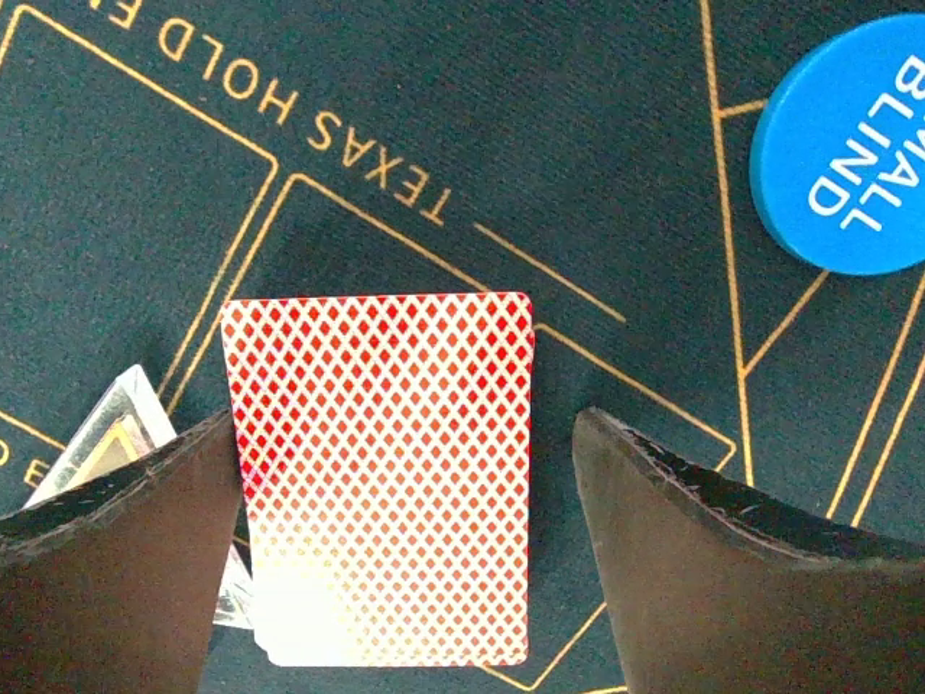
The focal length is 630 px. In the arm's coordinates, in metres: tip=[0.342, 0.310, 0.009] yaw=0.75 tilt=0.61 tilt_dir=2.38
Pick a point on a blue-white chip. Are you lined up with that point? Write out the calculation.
Blue-white chip: at (888, 126)
Where the gripper would land if lowered vertically: (406, 422)
Error right in the picture ≈ 0.098 m
Error up in the picture ≈ 0.066 m
Picture right, in the arm's axes = (cos(yaw), sin(yaw)) = (cos(0.75), sin(0.75)) = (0.732, 0.682)
Picture up, in the arm's axes = (-sin(yaw), cos(yaw)) = (-0.682, 0.732)
Move = error right · picture right + error up · picture up = 0.098 · (0.732, 0.682) + 0.066 · (-0.682, 0.732) = (0.027, 0.115) m
Target = tip + move = (0.342, 0.310) + (0.027, 0.115) = (0.369, 0.425) m
Length of the move = √(0.027² + 0.115²) = 0.118 m
Lined up (within 0.02 m)? 0.118 ≥ 0.02, so no
